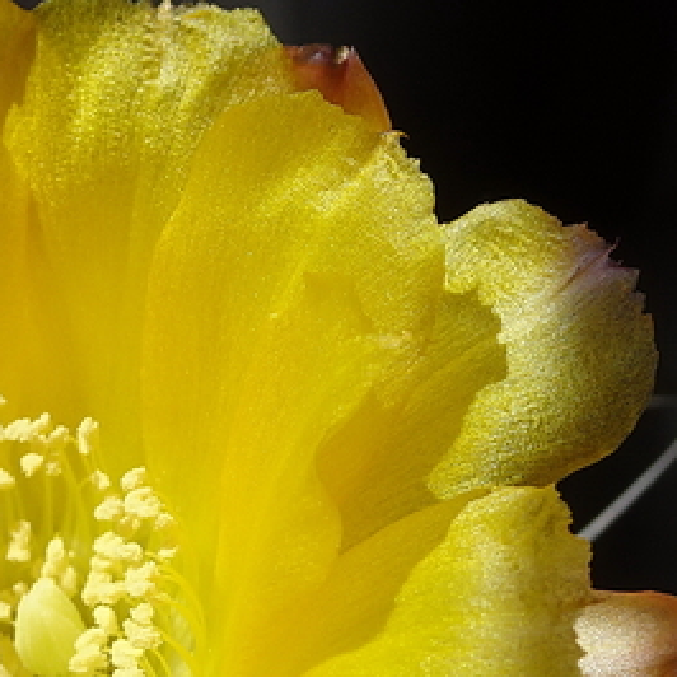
What's the z-distance of the flower center @ (6, 629) from the camera? No need to be exact. Don't use digits.

eighteen centimetres

How far is the yellow petal @ (281, 334) from where the picture was taken? No need to be exact. Don't use digits.

fourteen centimetres

what is distance of the spot at (16, 286) to the camera
No need to be exact. Don't use digits.

sixteen centimetres

Where along the depth axis is the spot at (69, 49), counting from the camera? No need to be exact. Don't use digits.

fifteen centimetres

